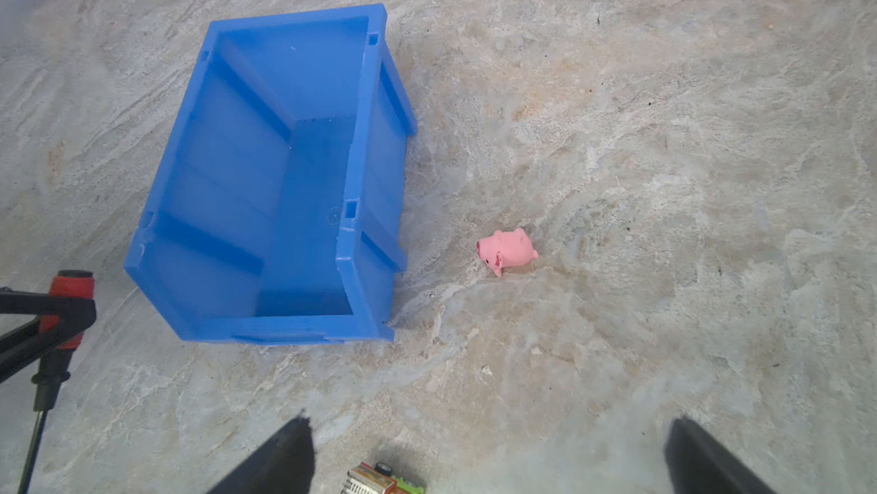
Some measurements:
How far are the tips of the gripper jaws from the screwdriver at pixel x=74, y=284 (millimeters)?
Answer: 278 millimeters away.
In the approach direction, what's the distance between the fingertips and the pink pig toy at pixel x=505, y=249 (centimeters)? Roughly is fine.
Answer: I'd say 20 centimeters.
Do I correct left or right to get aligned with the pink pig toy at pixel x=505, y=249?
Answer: I'd say right.
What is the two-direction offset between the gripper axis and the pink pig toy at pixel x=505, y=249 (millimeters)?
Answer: Go 13 millimeters right and 68 millimeters down.
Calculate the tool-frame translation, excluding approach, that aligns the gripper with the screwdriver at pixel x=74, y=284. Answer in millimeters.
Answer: It's 245 millimeters left and 43 millimeters down in the gripper's frame.
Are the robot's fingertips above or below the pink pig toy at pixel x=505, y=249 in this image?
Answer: In the image, the robot's fingertips are below the pink pig toy at pixel x=505, y=249.
